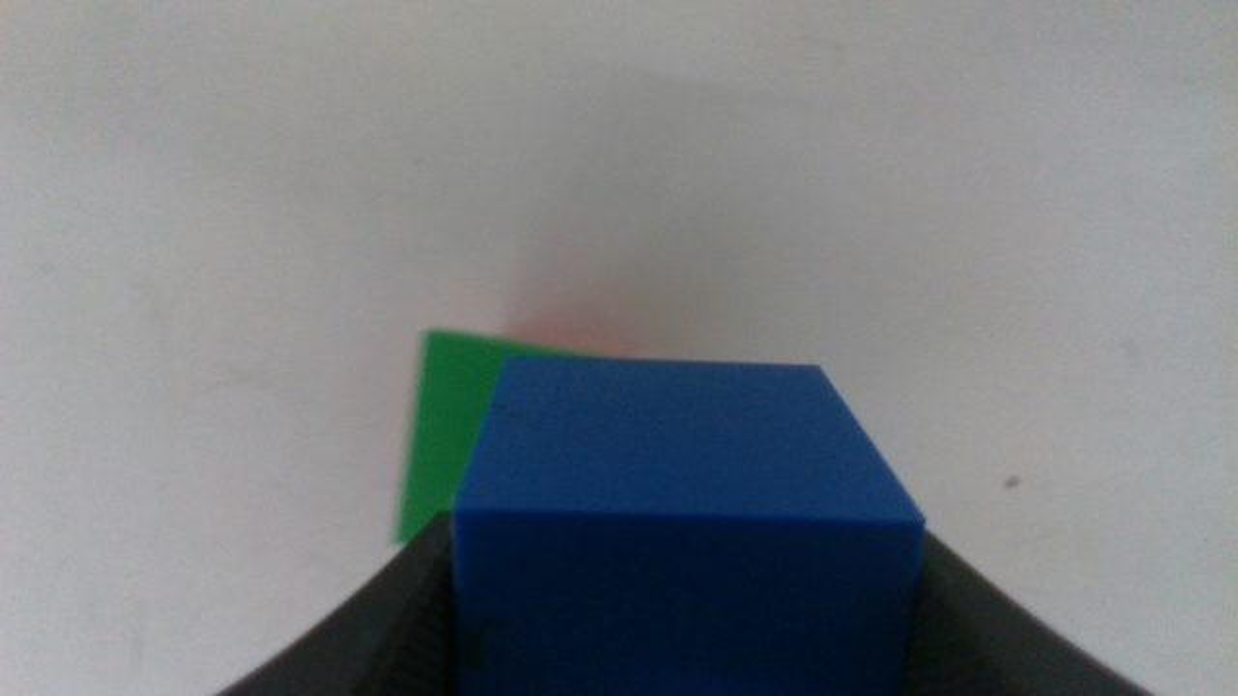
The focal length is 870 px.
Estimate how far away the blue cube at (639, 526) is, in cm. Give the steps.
Real size ≈ 5.3 cm
Endpoints: (455, 526), (923, 526)
Apparent size = 923 - 455 = 468 px
Distance = focal length · real size / apparent size = 870 · 5.3 / 468 = 9.9 cm
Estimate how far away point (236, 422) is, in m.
0.288
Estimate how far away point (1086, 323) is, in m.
0.290
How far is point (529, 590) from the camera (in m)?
0.097
